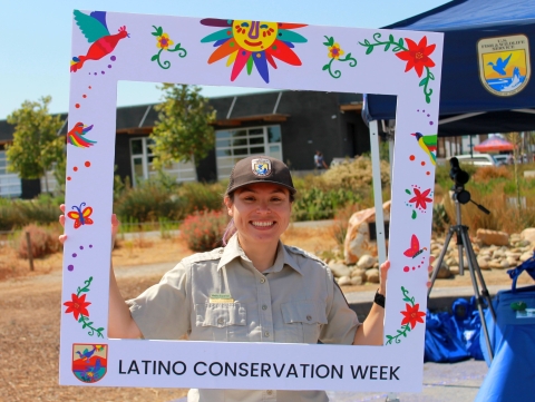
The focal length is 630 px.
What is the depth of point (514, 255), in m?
8.94
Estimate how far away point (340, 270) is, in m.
8.70
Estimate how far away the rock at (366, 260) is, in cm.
864.1
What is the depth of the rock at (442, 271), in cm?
819.5
